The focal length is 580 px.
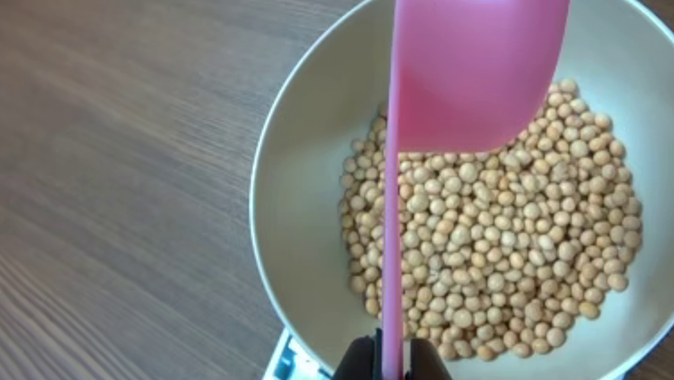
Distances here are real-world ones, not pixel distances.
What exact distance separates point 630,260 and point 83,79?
1.366 feet

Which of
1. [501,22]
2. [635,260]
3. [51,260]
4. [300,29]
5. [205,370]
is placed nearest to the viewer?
[501,22]

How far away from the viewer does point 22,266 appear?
437 mm

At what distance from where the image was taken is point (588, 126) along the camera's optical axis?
23.7 cm

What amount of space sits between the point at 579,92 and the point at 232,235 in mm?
218

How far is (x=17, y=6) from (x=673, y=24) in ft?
1.763

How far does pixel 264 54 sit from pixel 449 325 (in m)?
0.233

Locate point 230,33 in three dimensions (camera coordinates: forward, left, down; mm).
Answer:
(414, 75, -111)

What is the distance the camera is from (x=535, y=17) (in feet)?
0.324

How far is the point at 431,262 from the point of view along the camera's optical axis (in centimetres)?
23.9

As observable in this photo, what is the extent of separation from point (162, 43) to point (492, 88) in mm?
384

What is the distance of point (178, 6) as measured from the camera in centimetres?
44.6

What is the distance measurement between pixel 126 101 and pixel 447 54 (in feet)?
1.259

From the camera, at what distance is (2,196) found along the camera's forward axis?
1.541 feet

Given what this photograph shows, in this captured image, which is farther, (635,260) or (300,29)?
(300,29)

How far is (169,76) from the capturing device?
1.407 feet

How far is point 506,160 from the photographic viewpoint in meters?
0.239

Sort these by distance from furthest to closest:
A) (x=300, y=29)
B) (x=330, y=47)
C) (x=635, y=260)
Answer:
(x=300, y=29) > (x=330, y=47) > (x=635, y=260)

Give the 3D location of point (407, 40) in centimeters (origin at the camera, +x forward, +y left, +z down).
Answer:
(10.0, -1.2, -2.6)

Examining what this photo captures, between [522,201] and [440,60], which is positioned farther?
[522,201]

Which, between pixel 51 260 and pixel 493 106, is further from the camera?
pixel 51 260

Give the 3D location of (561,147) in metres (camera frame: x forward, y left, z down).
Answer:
(0.238, -0.096, -0.018)

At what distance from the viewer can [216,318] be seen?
1.151 feet
